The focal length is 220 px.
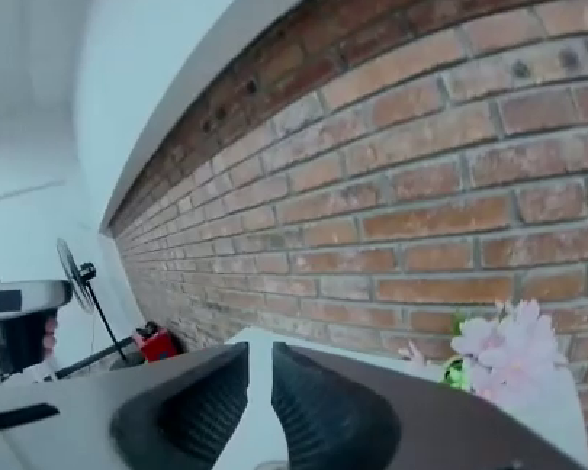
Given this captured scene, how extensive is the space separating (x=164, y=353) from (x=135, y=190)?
3.318 ft

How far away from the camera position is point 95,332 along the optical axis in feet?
5.453

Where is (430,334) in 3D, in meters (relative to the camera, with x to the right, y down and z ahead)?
(0.249, 0.176, 0.350)

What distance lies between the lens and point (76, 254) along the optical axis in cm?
163.0

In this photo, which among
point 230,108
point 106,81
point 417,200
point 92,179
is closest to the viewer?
point 417,200

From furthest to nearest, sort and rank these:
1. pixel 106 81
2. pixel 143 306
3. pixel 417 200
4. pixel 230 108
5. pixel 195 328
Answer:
pixel 143 306
pixel 195 328
pixel 106 81
pixel 230 108
pixel 417 200

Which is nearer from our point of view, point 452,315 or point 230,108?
point 452,315

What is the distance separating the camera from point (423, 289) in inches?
13.52

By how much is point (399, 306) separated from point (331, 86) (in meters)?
0.403

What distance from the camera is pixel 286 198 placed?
1.500 ft

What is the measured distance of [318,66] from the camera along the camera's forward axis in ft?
1.084

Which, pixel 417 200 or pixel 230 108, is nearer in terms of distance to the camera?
pixel 417 200

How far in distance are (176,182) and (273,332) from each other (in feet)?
2.035

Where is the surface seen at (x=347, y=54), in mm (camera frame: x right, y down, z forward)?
(96, -293, 298)

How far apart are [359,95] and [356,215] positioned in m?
0.200

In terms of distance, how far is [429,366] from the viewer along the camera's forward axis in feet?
1.159

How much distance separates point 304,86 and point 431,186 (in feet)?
0.908

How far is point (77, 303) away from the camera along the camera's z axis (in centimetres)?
156.0

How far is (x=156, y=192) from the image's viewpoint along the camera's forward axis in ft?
2.786

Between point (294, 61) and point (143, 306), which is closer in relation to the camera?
point (294, 61)

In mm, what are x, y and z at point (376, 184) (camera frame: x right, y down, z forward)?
(135, -81, 346)

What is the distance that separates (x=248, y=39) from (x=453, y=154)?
402 mm

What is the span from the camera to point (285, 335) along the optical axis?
583 mm
